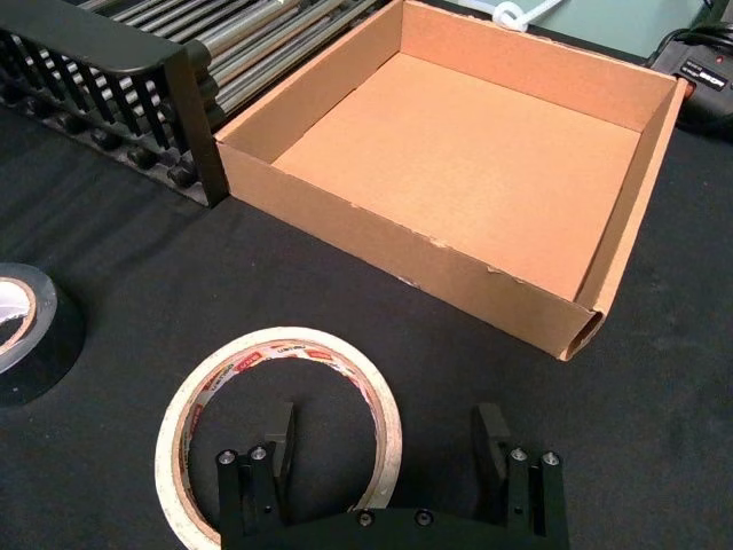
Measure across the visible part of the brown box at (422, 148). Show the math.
True size ≈ 20.1 cm
Opposite edges: (268, 93), (639, 226)
Size in pixels = √((639 − 268)² + (226 − 93)²) = 394 px
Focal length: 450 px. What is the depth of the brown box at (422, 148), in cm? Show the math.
Depth = focal length × true size ÷ size in pixels = 450 × 20.1 ÷ 394 = 23.0 cm
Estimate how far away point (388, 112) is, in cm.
30.8
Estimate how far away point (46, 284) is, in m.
0.191
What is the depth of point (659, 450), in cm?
17.8
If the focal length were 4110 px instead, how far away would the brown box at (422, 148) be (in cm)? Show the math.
Depth = focal length × true size ÷ size in pixels = 4110 × 20.1 ÷ 394 = 209.7 cm
